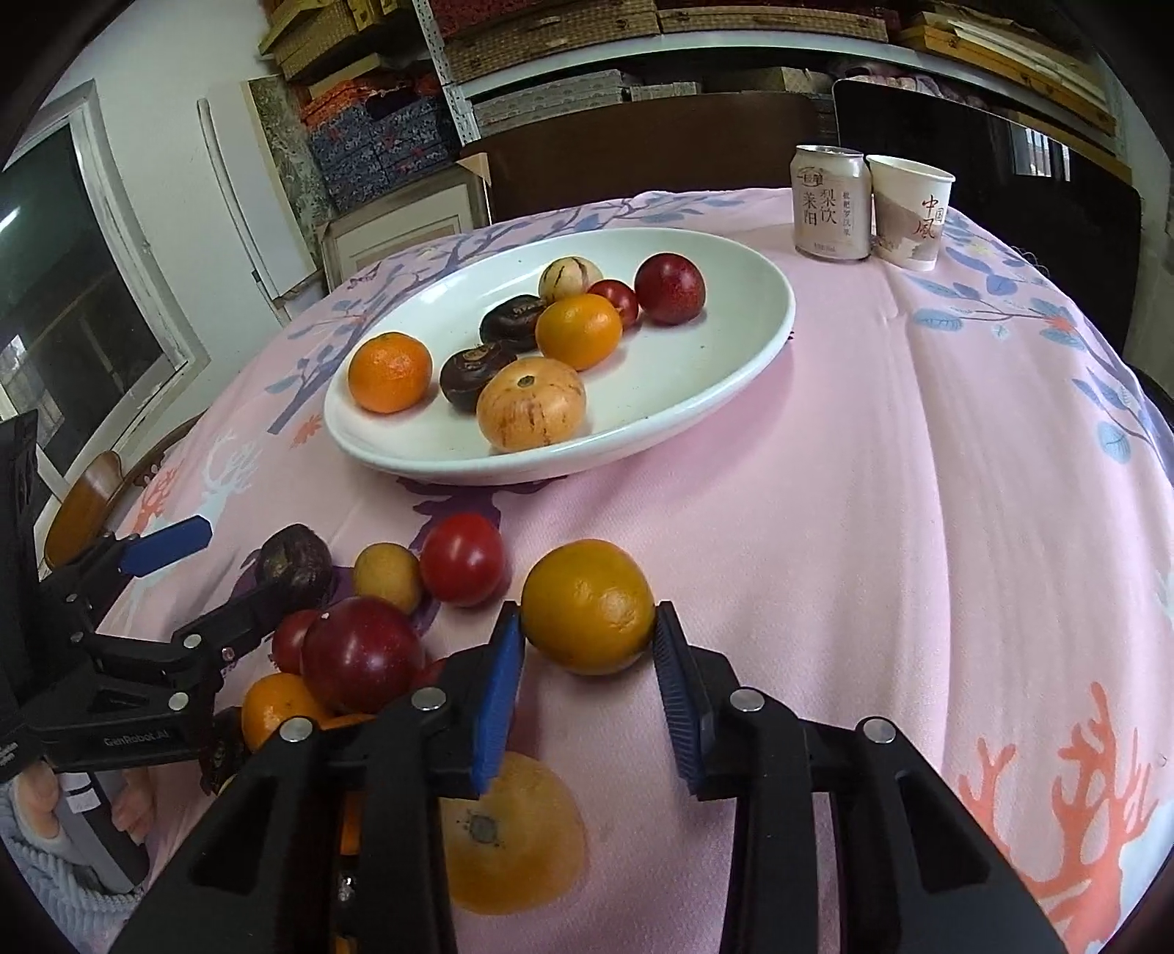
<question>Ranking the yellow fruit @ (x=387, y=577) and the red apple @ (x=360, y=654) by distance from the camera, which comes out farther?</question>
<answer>the yellow fruit</answer>
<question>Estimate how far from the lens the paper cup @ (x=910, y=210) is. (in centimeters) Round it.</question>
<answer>21 cm</answer>
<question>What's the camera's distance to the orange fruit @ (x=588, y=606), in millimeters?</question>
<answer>107 mm</answer>
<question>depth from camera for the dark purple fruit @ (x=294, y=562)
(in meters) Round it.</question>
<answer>0.16 m</answer>
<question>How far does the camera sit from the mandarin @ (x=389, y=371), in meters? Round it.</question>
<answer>0.21 m</answer>
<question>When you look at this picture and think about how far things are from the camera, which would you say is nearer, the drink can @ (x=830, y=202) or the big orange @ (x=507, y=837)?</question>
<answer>the big orange</answer>
